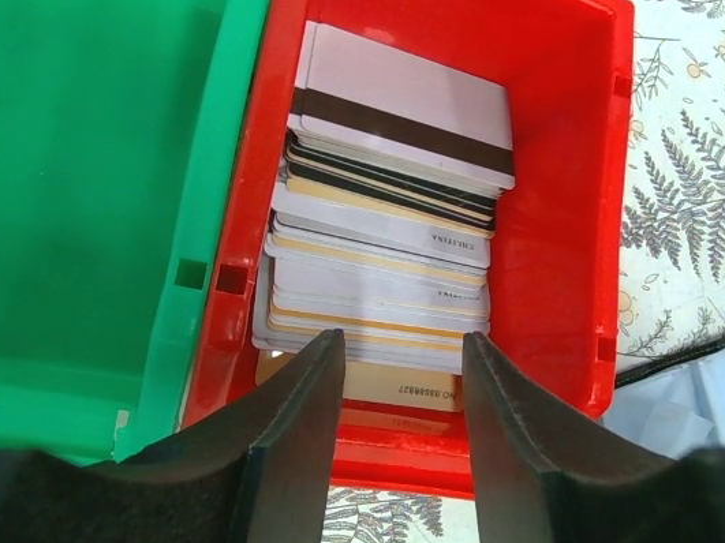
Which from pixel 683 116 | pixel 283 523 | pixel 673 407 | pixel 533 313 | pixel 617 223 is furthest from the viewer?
pixel 683 116

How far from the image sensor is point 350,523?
8.86 inches

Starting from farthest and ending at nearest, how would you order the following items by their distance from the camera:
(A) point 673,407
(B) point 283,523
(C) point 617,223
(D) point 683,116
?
(D) point 683,116, (A) point 673,407, (C) point 617,223, (B) point 283,523

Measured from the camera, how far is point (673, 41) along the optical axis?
0.989ft

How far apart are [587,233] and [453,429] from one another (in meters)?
0.092

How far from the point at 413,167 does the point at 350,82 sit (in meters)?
0.039

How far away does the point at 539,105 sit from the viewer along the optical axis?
0.741 ft

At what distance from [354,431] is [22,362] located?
0.370ft

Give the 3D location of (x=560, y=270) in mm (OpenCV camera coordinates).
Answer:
(68, 0, 195)

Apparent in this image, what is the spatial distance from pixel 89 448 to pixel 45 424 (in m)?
0.013

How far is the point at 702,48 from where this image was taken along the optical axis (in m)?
0.307

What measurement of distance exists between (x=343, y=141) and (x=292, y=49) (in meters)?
0.053

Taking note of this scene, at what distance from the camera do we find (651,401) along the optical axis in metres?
0.267

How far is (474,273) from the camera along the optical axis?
0.756ft

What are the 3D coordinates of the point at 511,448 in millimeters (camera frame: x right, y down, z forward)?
(20, 24, 78)

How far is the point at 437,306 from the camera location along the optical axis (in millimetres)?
224

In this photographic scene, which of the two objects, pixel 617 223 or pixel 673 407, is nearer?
pixel 617 223

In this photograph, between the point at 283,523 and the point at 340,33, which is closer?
the point at 283,523

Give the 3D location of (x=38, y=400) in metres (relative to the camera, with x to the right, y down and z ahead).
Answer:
(-0.087, 0.035, 0.167)

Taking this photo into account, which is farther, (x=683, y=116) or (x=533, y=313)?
(x=683, y=116)

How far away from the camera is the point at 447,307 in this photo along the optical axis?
0.225 m

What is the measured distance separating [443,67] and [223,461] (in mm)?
206

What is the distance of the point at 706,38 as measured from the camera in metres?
0.309
